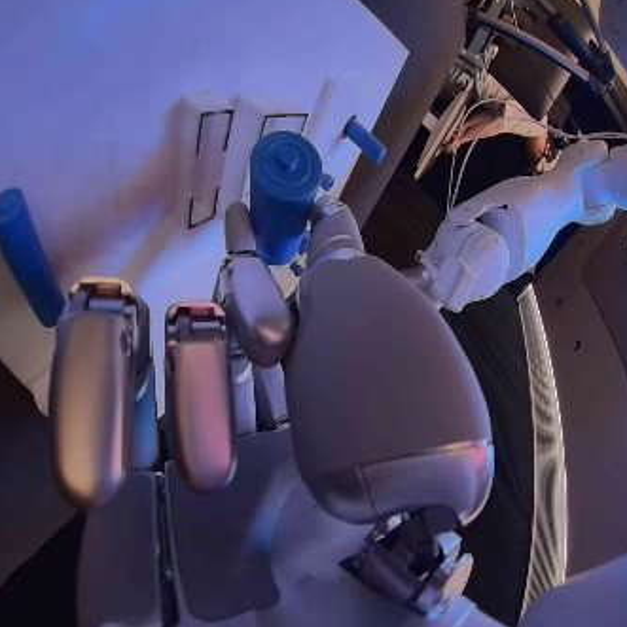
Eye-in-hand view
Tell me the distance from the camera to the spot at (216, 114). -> 9.1 cm
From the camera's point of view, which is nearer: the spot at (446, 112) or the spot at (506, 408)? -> the spot at (446, 112)
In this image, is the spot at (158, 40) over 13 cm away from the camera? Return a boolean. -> false
